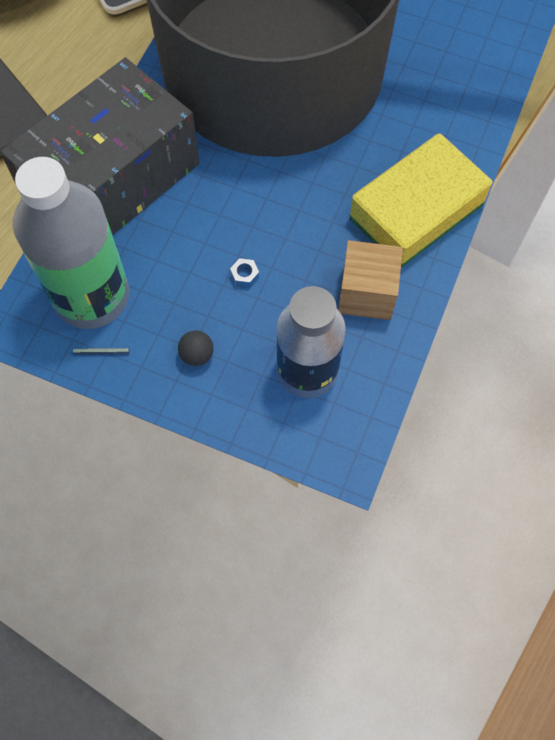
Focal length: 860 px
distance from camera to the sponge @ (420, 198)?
Around 66.4 centimeters
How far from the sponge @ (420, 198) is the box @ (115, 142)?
Around 23.5 centimeters
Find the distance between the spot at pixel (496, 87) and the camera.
Around 74.7 centimeters
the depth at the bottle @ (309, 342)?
Around 56.1 centimeters
